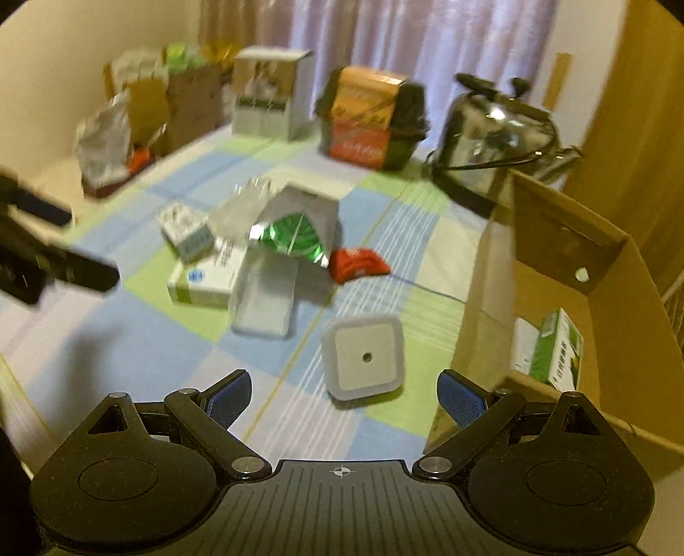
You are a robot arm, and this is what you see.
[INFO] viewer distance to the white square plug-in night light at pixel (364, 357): 10 inches
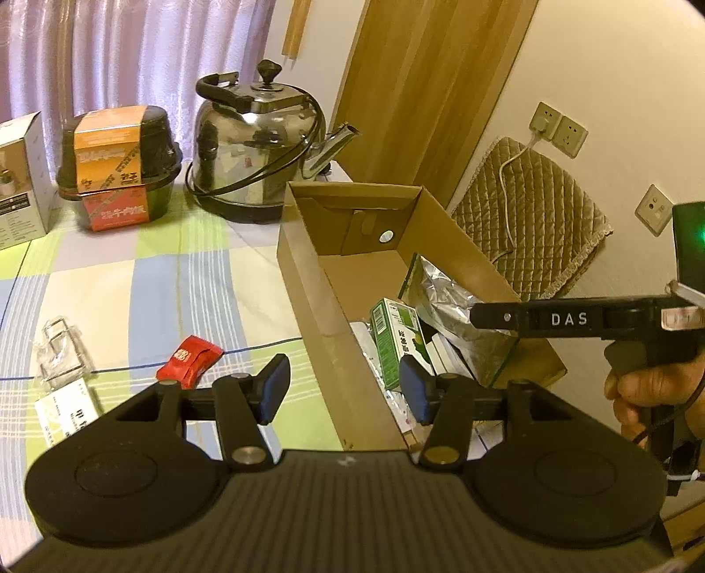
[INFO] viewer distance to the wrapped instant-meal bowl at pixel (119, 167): 14 inches
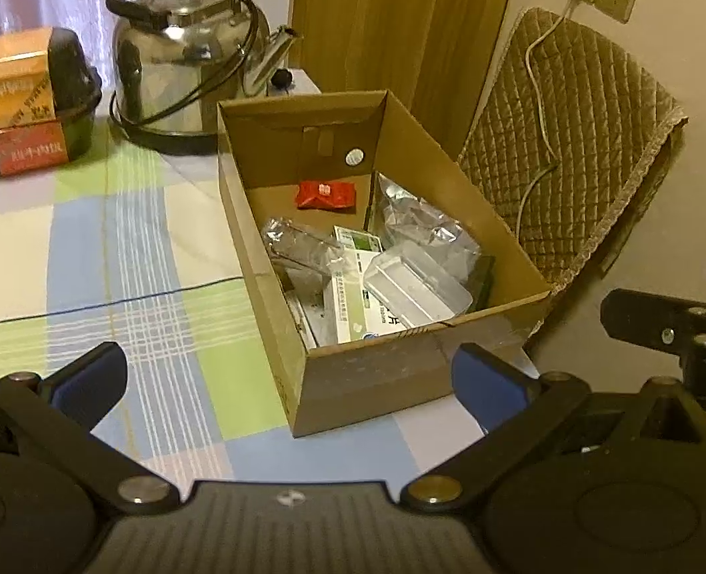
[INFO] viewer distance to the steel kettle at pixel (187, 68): 22 inches
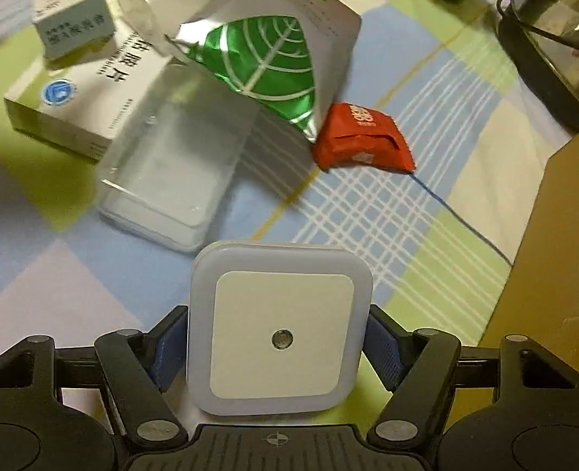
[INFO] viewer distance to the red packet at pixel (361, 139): 9 inches
